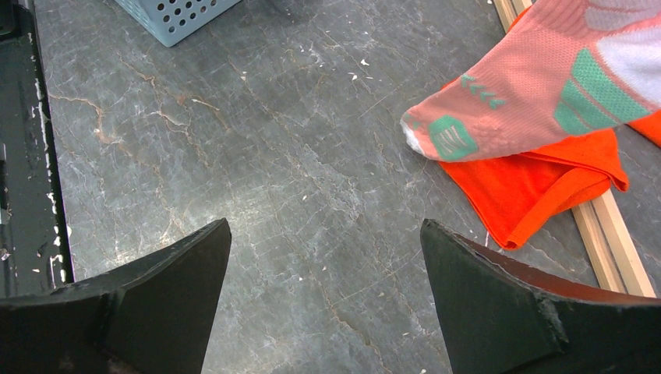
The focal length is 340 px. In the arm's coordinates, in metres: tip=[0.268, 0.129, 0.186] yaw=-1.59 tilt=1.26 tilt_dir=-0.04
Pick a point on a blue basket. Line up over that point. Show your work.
Blue basket: at (171, 19)
Spot straight below the gripper: (314, 274)
Error right in the image: about -0.163 m
Error up in the image: about 0.267 m
Image right, in the arm's axes = (cos(yaw), sin(yaw)) = (cos(-1.59), sin(-1.59)) = (-0.019, -1.000)
Image up, in the arm's axes = (-sin(yaw), cos(yaw)) = (1.000, -0.019)
Move = error right * image right + error up * image up = -0.163 * (-0.019, -1.000) + 0.267 * (1.000, -0.019) = (0.270, 0.158) m
Target = tip + move = (0.268, 0.129) + (0.270, 0.158) = (0.538, 0.287) m
Length of the move = sqrt(0.270^2 + 0.158^2) = 0.313 m
Lined up already (within 0.02 m)? 0.313 >= 0.02, so no
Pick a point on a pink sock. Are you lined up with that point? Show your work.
Pink sock: at (565, 81)
Spot straight below the gripper: (314, 274)
Error right in the image: about 0.139 m
Error up in the image: about 0.089 m
Image right, in the arm's axes = (cos(yaw), sin(yaw)) = (cos(-1.59), sin(-1.59)) = (-0.019, -1.000)
Image up, in the arm's axes = (-sin(yaw), cos(yaw)) = (1.000, -0.019)
Move = error right * image right + error up * image up = 0.139 * (-0.019, -1.000) + 0.089 * (1.000, -0.019) = (0.086, -0.141) m
Target = tip + move = (0.268, 0.129) + (0.086, -0.141) = (0.354, -0.012) m
Length of the move = sqrt(0.086^2 + (-0.141)^2) = 0.165 m
Lined up (within 0.02 m)? 0.165 >= 0.02, so no
